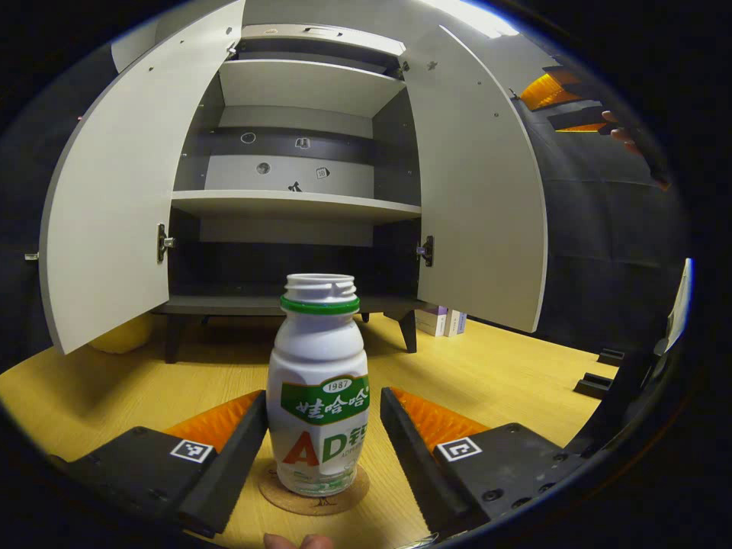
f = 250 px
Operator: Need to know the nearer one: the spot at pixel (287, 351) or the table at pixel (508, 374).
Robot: the spot at pixel (287, 351)
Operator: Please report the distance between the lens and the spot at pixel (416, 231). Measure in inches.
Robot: 19.7 in
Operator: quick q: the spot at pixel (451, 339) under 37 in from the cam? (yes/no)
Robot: yes
